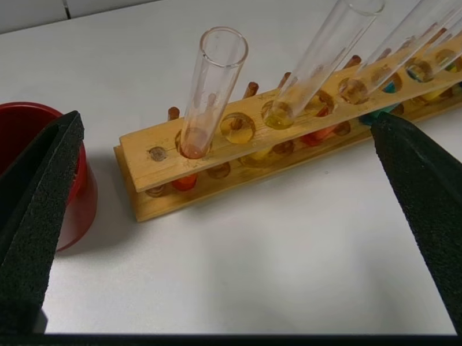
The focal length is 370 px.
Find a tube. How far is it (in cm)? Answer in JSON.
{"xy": [361, 3], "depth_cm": 15.5}
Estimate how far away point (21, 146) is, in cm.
25.7
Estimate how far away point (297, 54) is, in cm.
38.1
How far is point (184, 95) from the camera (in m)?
0.346
